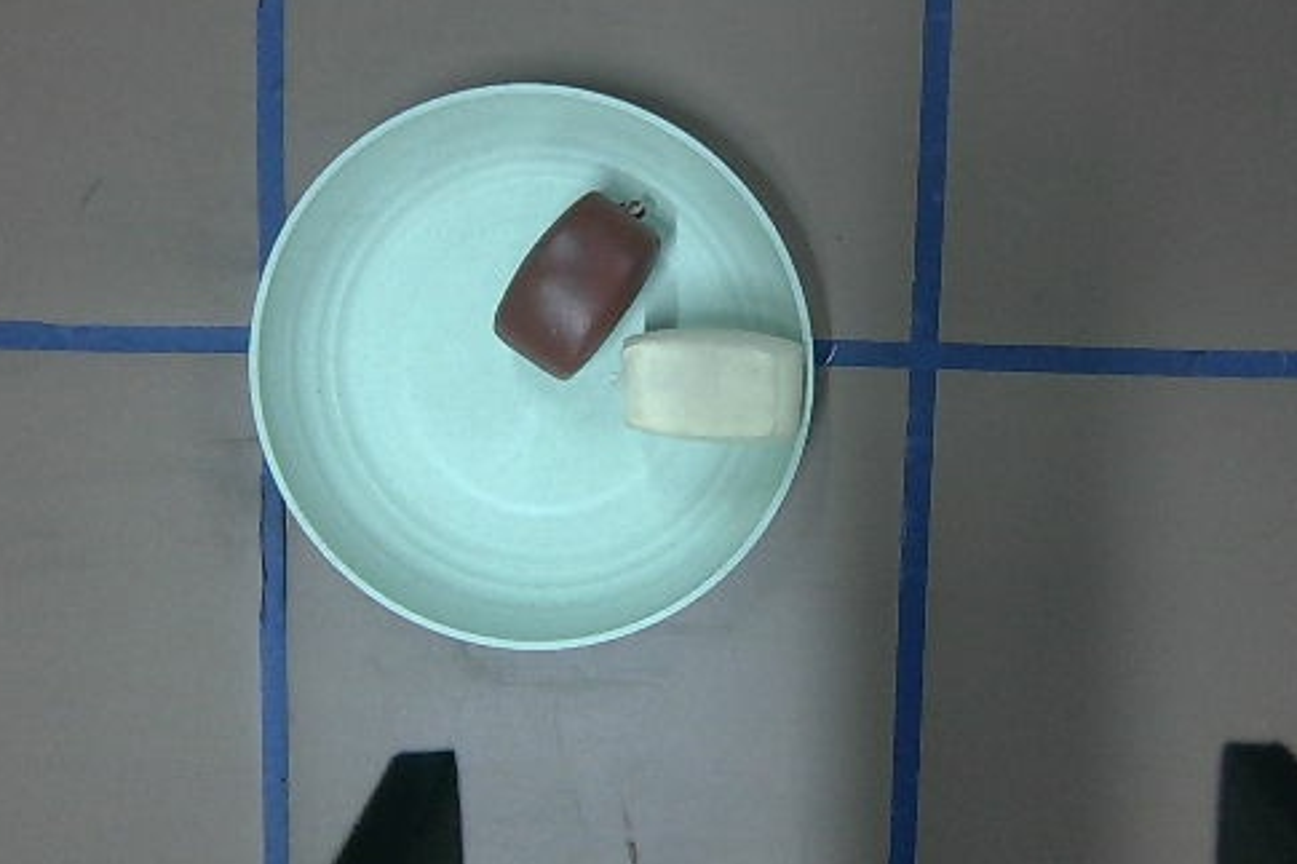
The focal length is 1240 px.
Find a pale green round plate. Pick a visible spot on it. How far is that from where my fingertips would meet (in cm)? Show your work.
Where the fingertips would meet: at (830, 777), depth ≈ 16.0 cm
Pale green round plate: at (480, 490), depth ≈ 45.8 cm
Ahead = object depth - fingertip depth = 45.8 - 16.0 = 29.8 cm
Right of the fingertips ≈ -10.8 cm
Down from the fingertips ≈ 0.2 cm
Distance = √(ahead² + right² + down²) = √(29.8² + (-10.8)² + 0.2²) = 31.7 cm
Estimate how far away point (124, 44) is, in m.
0.45
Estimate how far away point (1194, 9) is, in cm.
44.0
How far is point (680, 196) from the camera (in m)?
0.45
